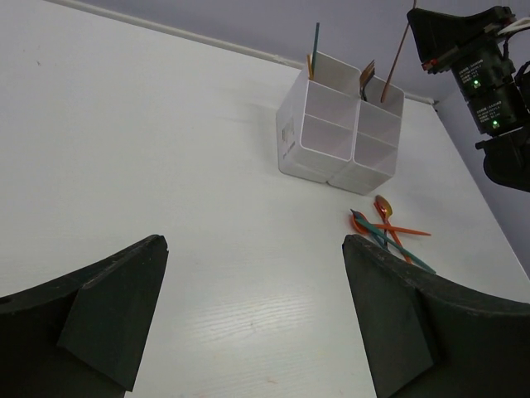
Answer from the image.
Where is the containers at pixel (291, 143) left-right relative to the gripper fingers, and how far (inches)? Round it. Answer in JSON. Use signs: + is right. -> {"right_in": 2}
